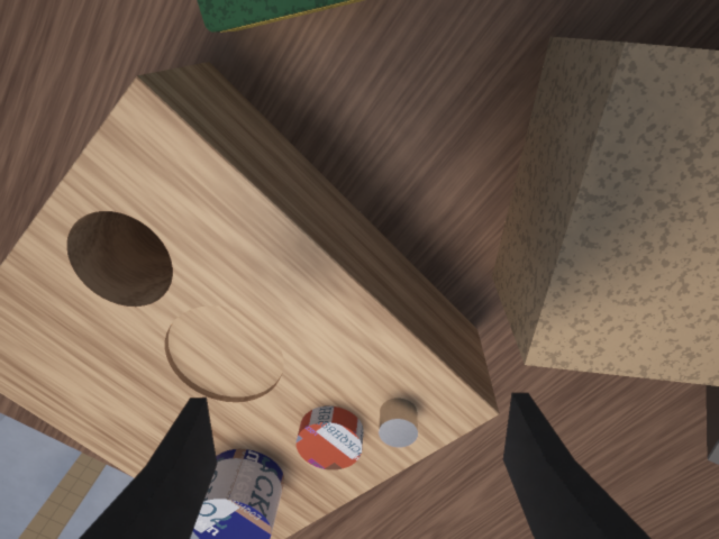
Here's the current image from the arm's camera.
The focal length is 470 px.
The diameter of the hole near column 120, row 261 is 4 cm.
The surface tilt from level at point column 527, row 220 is 90°.
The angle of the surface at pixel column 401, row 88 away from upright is 90°.
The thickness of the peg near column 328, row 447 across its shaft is 3 cm.
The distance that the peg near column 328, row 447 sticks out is 1 cm.
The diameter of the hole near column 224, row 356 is 5 cm.
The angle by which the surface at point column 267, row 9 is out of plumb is 89°.
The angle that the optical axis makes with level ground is 62°.
